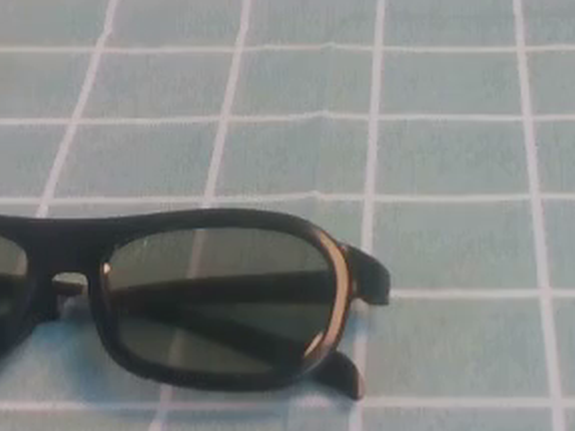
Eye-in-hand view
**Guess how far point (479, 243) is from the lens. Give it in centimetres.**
34.5 cm.

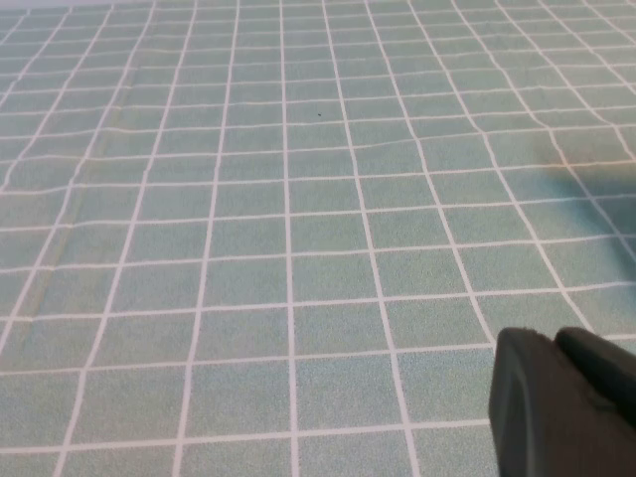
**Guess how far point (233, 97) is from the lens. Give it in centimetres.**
52.4 cm.

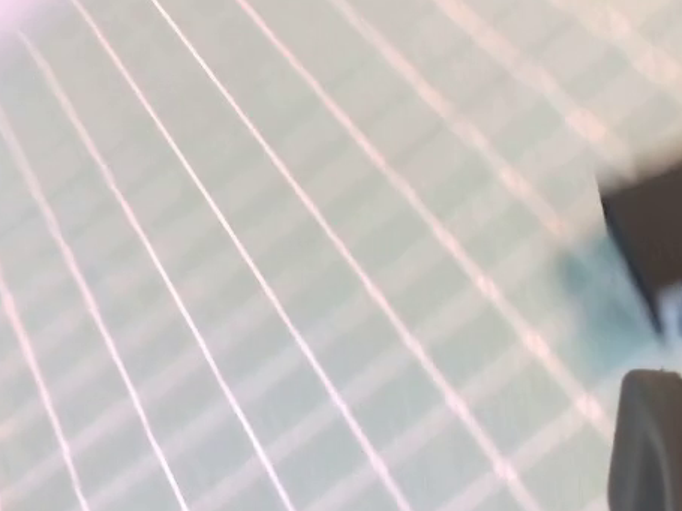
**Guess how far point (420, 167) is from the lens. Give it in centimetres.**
54.0 cm.

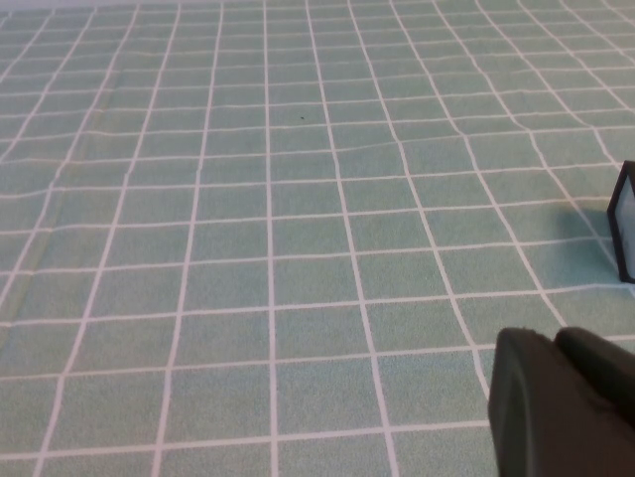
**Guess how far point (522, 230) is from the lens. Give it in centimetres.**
37.2 cm.

